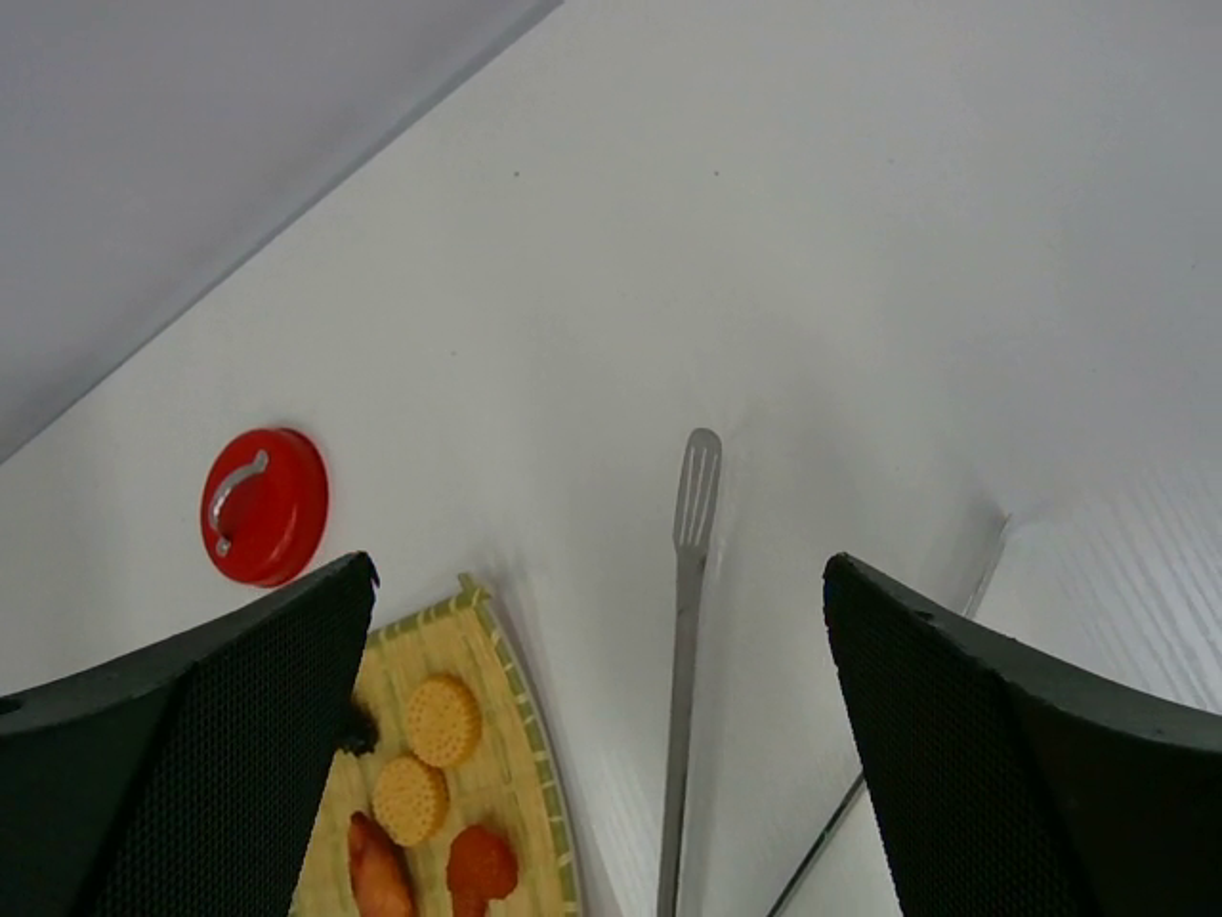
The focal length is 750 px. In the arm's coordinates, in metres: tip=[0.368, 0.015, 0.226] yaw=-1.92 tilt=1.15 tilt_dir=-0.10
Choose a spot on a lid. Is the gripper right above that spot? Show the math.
Lid: at (264, 491)
Where the gripper would land: (832, 599)
Offset right in the picture ≈ -0.354 m
Offset up in the picture ≈ 0.074 m
Picture right, in the arm's axes = (cos(yaw), sin(yaw)) = (cos(-1.92), sin(-1.92)) = (-0.342, -0.940)
Picture up, in the arm's axes = (-sin(yaw), cos(yaw)) = (0.940, -0.342)
Move = offset right × picture right + offset up × picture up = -0.354 × (-0.342, -0.940) + 0.074 × (0.940, -0.342) = (0.191, 0.307) m
New position = tip + move = (0.368, 0.015) + (0.191, 0.307) = (0.559, 0.322) m
Length of the move = √(0.191² + 0.307²) = 0.362 m
Lined up (within 0.02 m)? 0.362 ≥ 0.02, so no
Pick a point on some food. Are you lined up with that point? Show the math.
Food: at (443, 711)
Where the gripper would land: (832, 599)
Offset right in the picture ≈ -0.204 m
Offset up in the picture ≈ -0.056 m
Picture right, in the arm's axes = (cos(yaw), sin(yaw)) = (cos(-1.92), sin(-1.92)) = (-0.342, -0.940)
Picture up, in the arm's axes = (-sin(yaw), cos(yaw)) = (0.940, -0.342)
Move = offset right × picture right + offset up × picture up = -0.204 × (-0.342, -0.940) + (-0.056) × (0.940, -0.342) = (0.017, 0.211) m
New position = tip + move = (0.368, 0.015) + (0.017, 0.211) = (0.385, 0.226) m
Length of the move = √(0.017² + 0.211²) = 0.212 m
Lined up (within 0.02 m)? 0.212 ≥ 0.02, so no
